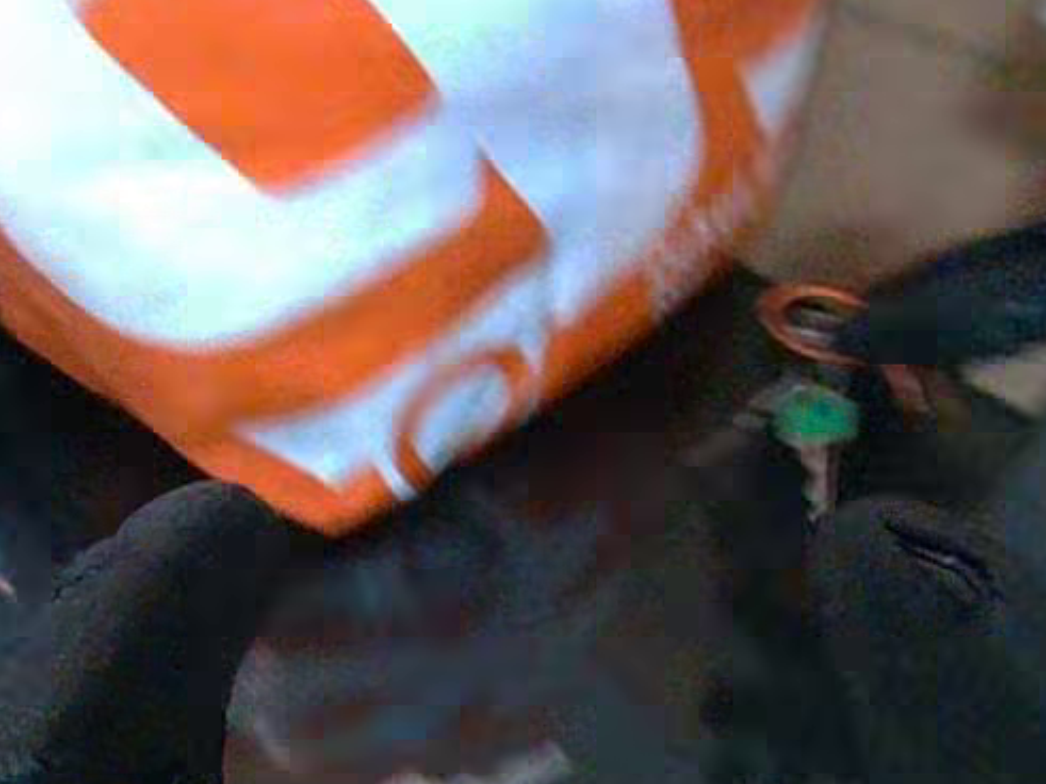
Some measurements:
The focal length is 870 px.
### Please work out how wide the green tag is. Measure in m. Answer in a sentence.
To fit around the green tag, the fingers should spread 0.031 metres.

